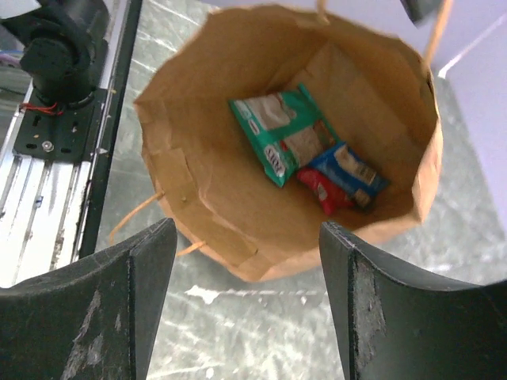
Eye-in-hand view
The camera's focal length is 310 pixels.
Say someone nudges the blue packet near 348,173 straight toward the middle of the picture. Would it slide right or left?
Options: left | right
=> left
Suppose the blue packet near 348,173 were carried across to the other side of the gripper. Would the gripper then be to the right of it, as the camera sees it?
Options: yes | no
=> yes
